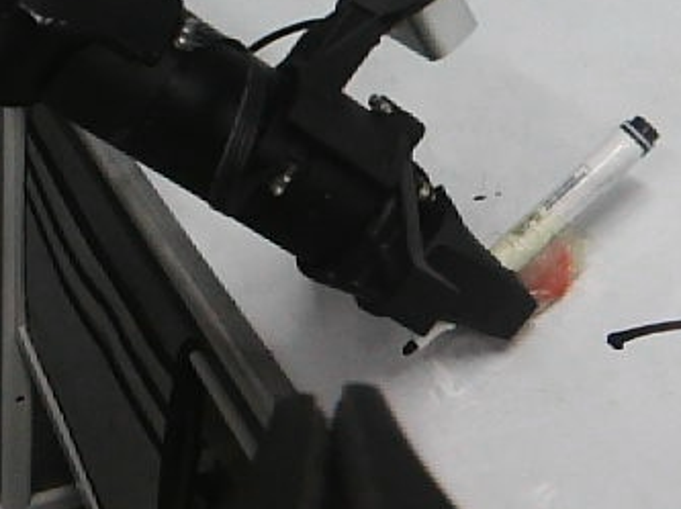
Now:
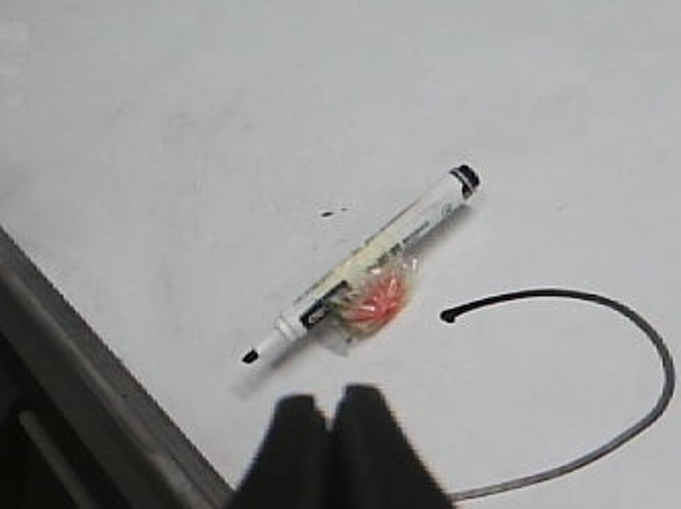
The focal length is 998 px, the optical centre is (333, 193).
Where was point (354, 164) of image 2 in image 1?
[511, 135]
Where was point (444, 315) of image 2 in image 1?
[612, 339]
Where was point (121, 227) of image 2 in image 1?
hidden
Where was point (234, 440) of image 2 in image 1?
hidden
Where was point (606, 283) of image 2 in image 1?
out of view
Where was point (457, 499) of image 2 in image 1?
out of view
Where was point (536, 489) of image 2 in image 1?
out of view
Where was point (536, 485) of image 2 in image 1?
out of view
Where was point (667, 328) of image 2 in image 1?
out of view
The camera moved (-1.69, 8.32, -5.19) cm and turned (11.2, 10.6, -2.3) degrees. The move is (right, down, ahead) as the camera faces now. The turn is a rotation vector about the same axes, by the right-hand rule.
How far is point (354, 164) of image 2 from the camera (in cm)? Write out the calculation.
Match in image 1: (511, 135)
Lens distortion: small
With the camera's turn undone = (511, 135) rotated by (-11.2, -10.6, 2.3) degrees = (323, 334)
Shift in y = 334 - 164 = 170 px
Pixels from centre = 334 - 193 = 141 px
Depth = (focal length × move down - pixels from centre × move ahead) / shift = (998 × 8.32 - 141 × (-5.19)) / 170 = (8303.36 - (-731.79)) / 170 = 9035.15 / 170 = 53.1 cm
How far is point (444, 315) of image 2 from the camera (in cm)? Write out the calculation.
Match in image 1: (612, 339)
Lens distortion: small
With the camera's turn undone = (612, 339) rotated by (-11.2, -10.6, 2.3) degrees = (419, 546)
Shift in y = 546 - 315 = 231 px
Pixels from centre = 546 - 193 = 353 px
Depth = (focal length × move down - pixels from centre × move ahead) / shift = (998 × 8.32 - 353 × (-5.19)) / 231 = (8303.36 - (-1832.07)) / 231 = 10135.43 / 231 = 43.9 cm
